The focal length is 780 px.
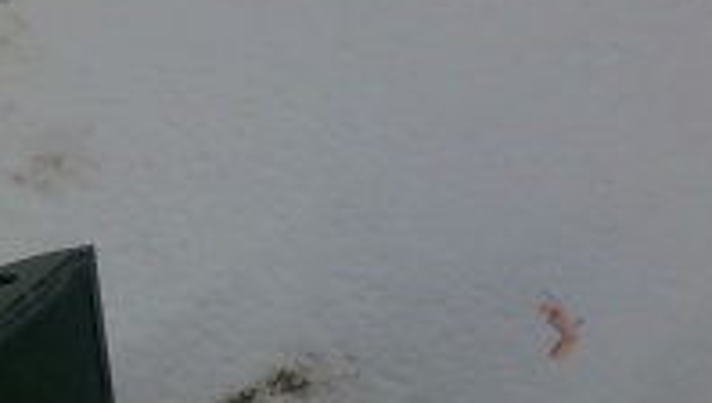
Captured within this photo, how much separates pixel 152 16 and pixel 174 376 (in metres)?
0.092

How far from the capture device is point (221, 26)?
0.187m

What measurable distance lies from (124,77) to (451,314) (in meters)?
0.092

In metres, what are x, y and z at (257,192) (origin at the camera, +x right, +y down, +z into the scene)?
(-0.020, -0.002, 0.160)

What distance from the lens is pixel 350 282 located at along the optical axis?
14.7 centimetres

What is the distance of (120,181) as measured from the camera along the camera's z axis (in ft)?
0.534

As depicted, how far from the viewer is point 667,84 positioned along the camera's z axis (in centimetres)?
17.2

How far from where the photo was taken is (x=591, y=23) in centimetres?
18.3

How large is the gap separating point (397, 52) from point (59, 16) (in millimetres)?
81

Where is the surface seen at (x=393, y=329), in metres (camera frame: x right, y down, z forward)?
(0.007, 0.023, 0.141)

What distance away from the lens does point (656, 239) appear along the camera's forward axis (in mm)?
150

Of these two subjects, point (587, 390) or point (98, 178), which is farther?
point (98, 178)

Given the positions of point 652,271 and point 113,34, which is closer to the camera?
point 652,271

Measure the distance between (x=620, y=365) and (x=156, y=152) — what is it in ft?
0.334

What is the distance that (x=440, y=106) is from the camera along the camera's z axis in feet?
0.561

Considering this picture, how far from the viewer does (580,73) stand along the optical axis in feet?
0.573

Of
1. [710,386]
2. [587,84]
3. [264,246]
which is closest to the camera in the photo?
[710,386]

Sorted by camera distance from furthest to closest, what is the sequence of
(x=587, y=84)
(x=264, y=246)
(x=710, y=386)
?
(x=587, y=84), (x=264, y=246), (x=710, y=386)

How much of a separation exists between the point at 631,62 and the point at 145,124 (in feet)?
0.357

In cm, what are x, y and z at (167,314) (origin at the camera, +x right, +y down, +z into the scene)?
(-3.4, 2.1, 14.5)

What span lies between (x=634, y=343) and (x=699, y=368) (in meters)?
0.012

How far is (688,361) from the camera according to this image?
135mm

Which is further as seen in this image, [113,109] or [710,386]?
[113,109]
